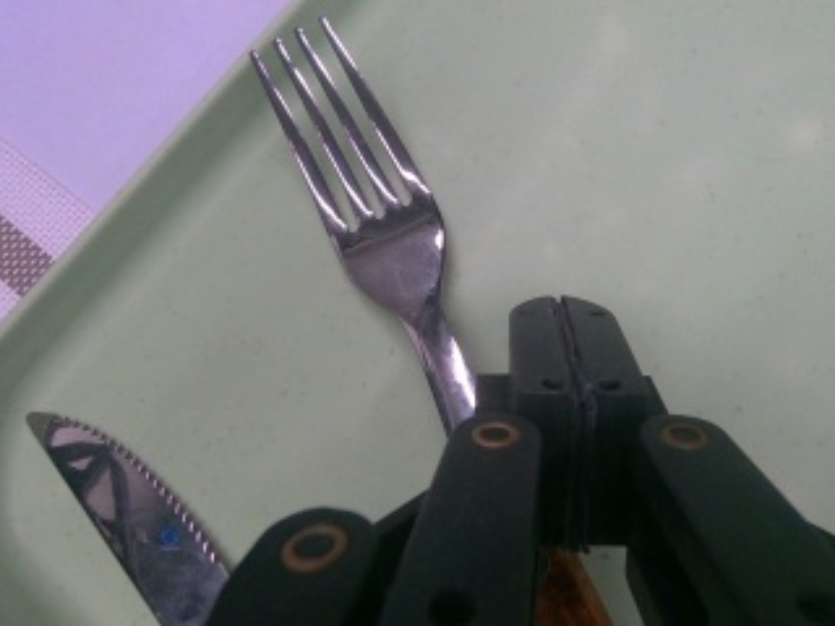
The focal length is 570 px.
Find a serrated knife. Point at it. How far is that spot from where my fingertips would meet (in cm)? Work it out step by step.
Where the fingertips would meet: at (550, 345), depth ≈ 11.2 cm
Serrated knife: at (126, 509), depth ≈ 11.3 cm
Ahead = object depth - fingertip depth = 11.3 - 11.2 = 0.1 cm
Right of the fingertips ≈ -8.6 cm
Down from the fingertips ≈ 3.3 cm
Distance = sqrt(ahead^2 + right^2 + down^2) = sqrt(0.1^2 + (-8.6)^2 + 3.3^2) = 9.2 cm
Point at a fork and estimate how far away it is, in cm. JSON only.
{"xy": [382, 246], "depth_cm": 12.3}
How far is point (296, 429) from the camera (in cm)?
11.5
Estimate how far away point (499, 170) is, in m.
0.126
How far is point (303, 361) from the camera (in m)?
0.119
